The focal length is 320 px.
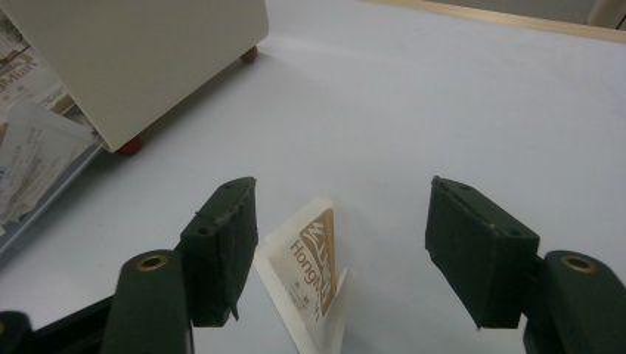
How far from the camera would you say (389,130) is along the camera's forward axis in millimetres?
209

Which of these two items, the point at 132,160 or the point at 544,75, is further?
the point at 544,75

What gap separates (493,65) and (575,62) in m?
0.061

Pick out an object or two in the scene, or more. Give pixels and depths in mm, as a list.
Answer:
- brown triangle [310, 272]: 135 mm

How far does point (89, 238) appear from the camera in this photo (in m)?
0.169

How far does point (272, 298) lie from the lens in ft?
0.470

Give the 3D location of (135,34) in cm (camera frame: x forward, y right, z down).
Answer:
(17.0, -9.4, -7.6)

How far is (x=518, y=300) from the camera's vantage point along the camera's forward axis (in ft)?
0.231

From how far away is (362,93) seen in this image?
235mm

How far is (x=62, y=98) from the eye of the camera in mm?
159

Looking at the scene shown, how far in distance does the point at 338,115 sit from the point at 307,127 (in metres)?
0.024

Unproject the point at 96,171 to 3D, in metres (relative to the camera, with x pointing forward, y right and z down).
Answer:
(0.200, -0.135, -0.003)

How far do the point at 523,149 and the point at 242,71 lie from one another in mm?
208

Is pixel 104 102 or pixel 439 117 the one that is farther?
pixel 439 117

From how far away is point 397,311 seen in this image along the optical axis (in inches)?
5.39

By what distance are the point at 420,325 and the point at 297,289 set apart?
0.053m

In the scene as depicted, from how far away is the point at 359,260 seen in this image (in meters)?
0.153

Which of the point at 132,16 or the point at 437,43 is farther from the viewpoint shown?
the point at 437,43
